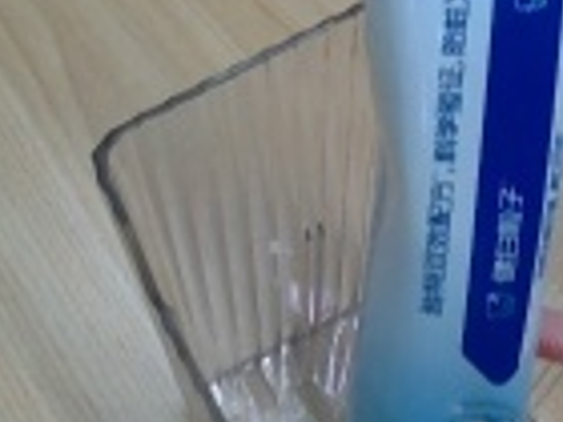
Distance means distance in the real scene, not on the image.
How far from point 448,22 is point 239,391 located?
0.132 meters

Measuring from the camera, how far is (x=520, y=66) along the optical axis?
0.434 feet

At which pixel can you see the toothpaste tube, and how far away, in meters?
[484,215], 0.135 meters

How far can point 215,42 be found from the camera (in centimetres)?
30.3

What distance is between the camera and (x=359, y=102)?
0.569ft

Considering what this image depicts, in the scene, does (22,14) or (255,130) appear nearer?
(255,130)

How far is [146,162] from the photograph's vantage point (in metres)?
0.154

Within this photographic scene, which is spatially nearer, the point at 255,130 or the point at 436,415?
the point at 436,415

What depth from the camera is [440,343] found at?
0.139 metres

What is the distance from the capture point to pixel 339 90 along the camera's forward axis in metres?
0.168

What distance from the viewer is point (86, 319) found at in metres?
0.246

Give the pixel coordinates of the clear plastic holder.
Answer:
[283,275]

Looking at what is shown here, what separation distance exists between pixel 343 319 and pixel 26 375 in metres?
0.087

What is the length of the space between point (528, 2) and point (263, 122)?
5.4 centimetres

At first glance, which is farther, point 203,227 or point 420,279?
point 203,227

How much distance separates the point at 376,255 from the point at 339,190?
4.8 centimetres

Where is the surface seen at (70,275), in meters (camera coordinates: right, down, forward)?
(-0.060, 0.019, 0.253)

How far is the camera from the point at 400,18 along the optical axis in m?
0.138

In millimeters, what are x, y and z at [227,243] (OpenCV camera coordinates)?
(-11, 7, 187)
